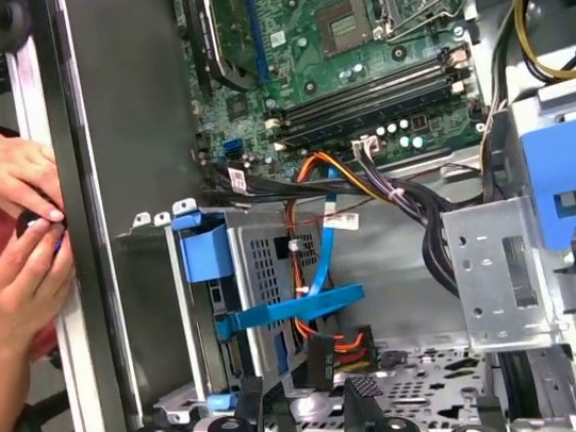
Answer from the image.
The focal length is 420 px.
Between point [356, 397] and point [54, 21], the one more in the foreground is point [356, 397].
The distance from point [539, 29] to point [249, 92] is 22.7 centimeters.
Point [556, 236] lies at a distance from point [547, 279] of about 2.0 centimeters.
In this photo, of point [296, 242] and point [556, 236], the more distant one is point [296, 242].
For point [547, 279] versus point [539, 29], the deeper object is point [539, 29].
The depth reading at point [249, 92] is 38.7 centimeters.
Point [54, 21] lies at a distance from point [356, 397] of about 28.5 centimeters.
